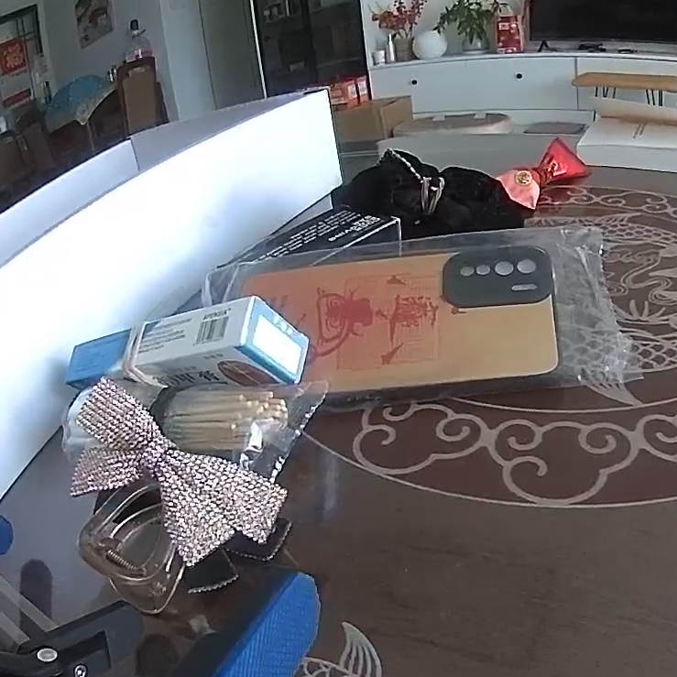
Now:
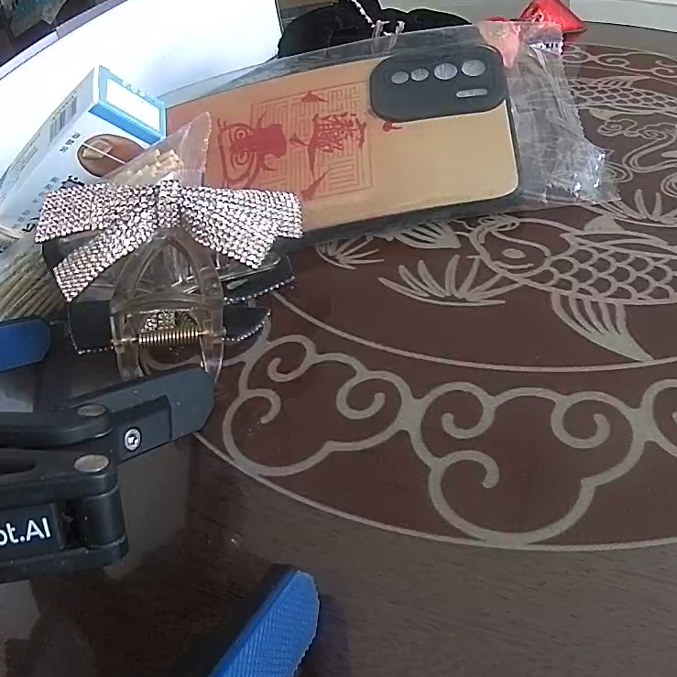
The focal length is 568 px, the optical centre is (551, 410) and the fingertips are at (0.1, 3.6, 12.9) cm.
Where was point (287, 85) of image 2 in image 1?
[376, 268]
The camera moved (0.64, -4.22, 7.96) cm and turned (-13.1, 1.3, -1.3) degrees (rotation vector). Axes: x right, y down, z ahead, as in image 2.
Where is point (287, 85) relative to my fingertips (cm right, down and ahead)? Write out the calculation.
Same point in image 1: (376, 268)
Lens distortion: too large to triangulate
Depth ≈ 18.1 cm
Right of the camera ≈ -10.6 cm
Down from the camera ≈ -13.0 cm
From the fingertips = (right, down, depth) - fingertips = (-10.6, -13.0, 18.1) - (0.1, 3.6, 12.9) = (-10.7, -16.6, 5.2) cm
Would the fingertips close on that exact spot? no
